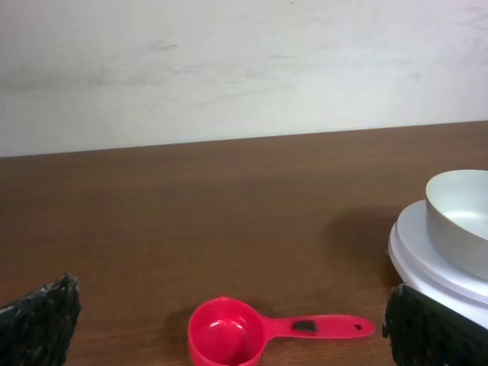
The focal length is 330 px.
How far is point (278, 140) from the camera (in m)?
0.611
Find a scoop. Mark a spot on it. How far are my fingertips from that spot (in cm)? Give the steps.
Where the fingertips would meet: at (235, 300), depth: about 9.5 cm
Scoop: at (232, 331), depth: about 26.3 cm
Ahead = object depth - fingertip depth = 26.3 - 9.5 = 16.8 cm
Right of the fingertips: about -0.4 cm
Down from the fingertips: about 8.5 cm
Total distance = sqrt(ahead^2 + right^2 + down^2) = sqrt(16.8^2 + (-0.4)^2 + 8.5^2) = 18.8 cm
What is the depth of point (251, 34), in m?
0.537
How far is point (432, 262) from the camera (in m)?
0.280
